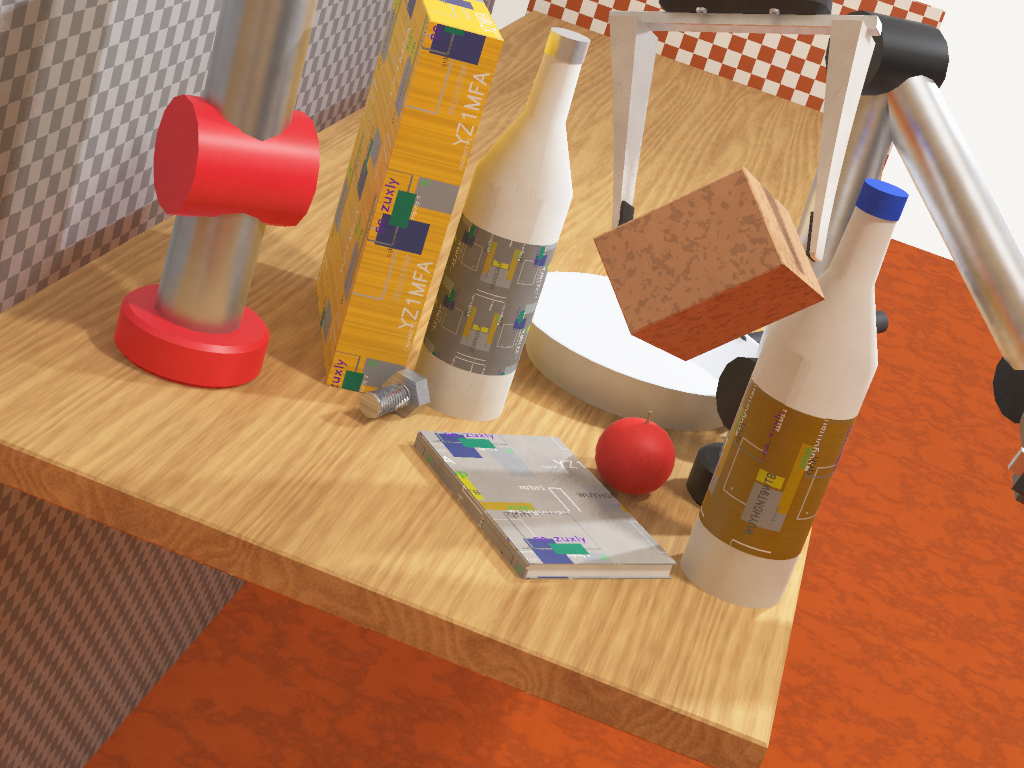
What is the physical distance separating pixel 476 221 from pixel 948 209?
0.341m

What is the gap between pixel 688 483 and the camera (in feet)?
4.558

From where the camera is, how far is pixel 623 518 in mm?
1287

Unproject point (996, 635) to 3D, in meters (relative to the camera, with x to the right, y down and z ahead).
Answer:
(0.913, 0.474, 3.399)

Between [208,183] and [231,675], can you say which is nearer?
[208,183]

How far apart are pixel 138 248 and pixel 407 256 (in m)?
0.293

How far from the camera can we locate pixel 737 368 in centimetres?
135.1

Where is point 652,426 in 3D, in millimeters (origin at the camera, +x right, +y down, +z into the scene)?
(105, 32, 1344)

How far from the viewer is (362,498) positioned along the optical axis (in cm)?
122.4

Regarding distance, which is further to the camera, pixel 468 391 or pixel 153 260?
pixel 153 260

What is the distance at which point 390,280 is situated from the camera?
1.344m

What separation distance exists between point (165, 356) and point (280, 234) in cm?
37.5

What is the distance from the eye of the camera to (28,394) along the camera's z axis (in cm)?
121.7

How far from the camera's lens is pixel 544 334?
4.881 feet

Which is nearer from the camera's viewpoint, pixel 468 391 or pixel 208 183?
pixel 208 183

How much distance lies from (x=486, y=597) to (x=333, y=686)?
148.7 cm

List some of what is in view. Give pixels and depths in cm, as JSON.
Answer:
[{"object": "bolt", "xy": [397, 396], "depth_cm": 134.0}, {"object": "box", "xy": [402, 185], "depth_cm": 131.4}]

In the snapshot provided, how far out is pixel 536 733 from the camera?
8.645 feet
